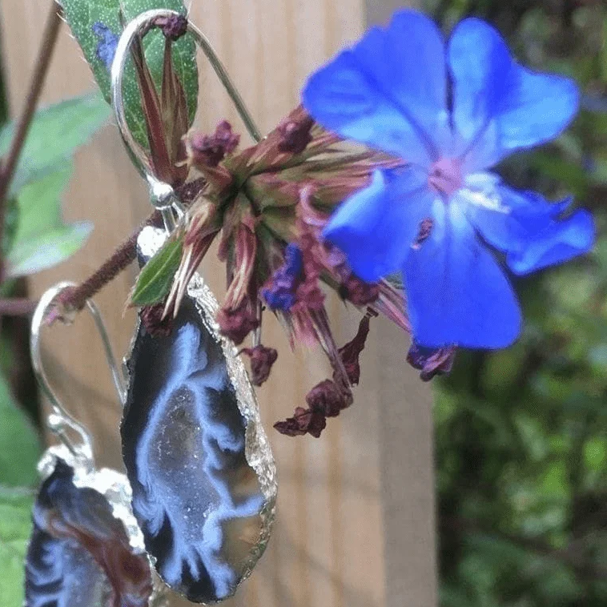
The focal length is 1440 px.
The flower cluster seen at (x=383, y=201) — how long is it in cm? No need to be exact.
=> That's around 4 centimetres.
For my depth test, please say which of the flower cluster seen at (x=383, y=201) and the agate slice earring seen at (x=190, y=412) is the farther object.
=> Looks like the agate slice earring.
What's your best estimate of how long the silver ear wire seen at (x=131, y=145) is in cm? No need to be exact.
=> Somewhere around 2 centimetres.
